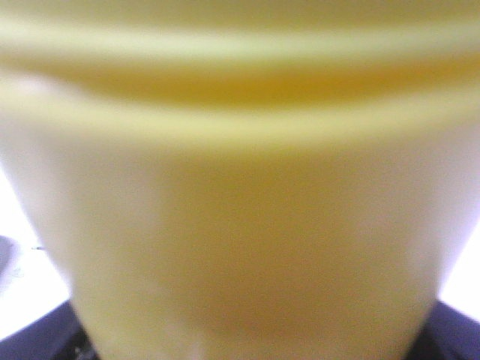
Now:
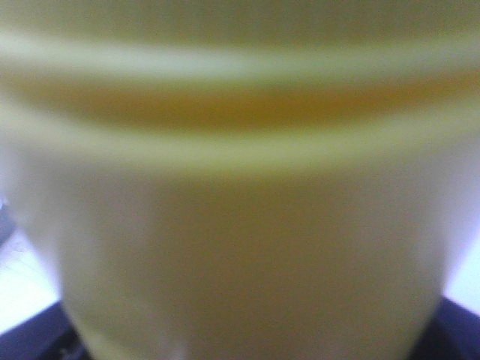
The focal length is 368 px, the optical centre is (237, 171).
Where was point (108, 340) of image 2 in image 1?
on the gripper
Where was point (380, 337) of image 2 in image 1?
on the gripper
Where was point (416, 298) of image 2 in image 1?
on the gripper
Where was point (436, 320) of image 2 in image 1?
on the gripper
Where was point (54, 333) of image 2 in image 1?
on the gripper
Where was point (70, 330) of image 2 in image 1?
on the gripper
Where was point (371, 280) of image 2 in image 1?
on the gripper
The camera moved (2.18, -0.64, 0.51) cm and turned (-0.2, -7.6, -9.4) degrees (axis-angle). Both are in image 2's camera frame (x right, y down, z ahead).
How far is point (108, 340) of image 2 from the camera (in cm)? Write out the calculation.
Match in image 1: it moves with the camera, so can't triangulate
Depth ~ 7.9 cm
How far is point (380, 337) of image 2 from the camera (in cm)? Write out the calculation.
Match in image 1: it moves with the camera, so can't triangulate
Depth ~ 8.5 cm
